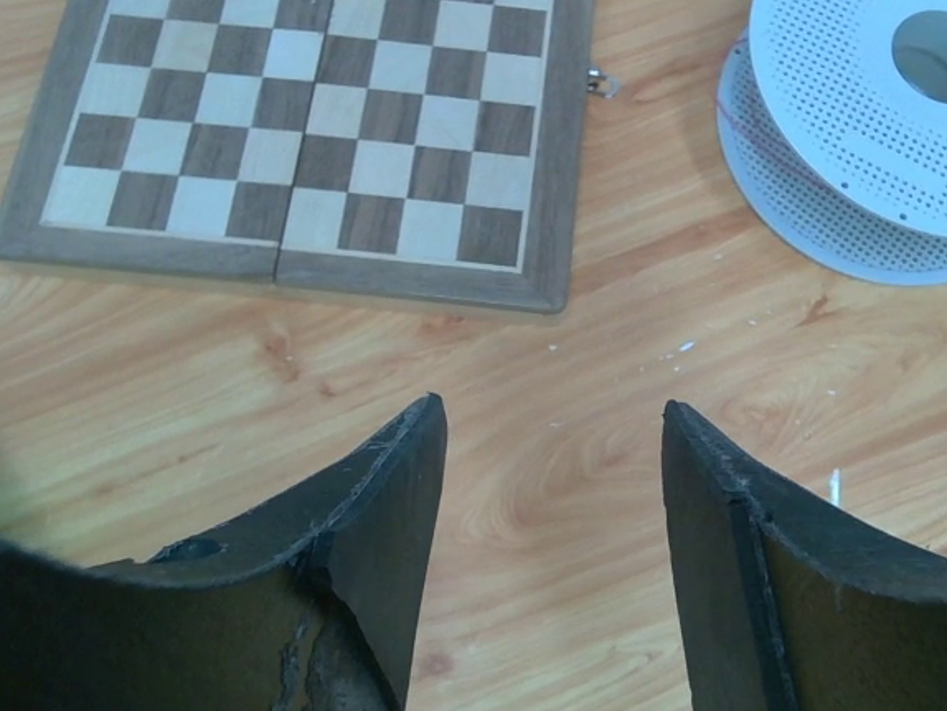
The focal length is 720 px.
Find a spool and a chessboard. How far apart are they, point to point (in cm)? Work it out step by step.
Spool: pixel (932, 98), depth ≈ 37.3 cm
Chessboard: pixel (306, 131), depth ≈ 37.0 cm
Gap across the image ≈ 32.9 cm
Depth gap = 37.3 - 37.0 = 0.3 cm
Distance = √(gap across the image² + depth gap²) = √(32.9² + 0.3²) = 32.9 cm
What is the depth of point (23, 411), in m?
0.352
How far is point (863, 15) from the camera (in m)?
0.353
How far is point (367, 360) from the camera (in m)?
0.365
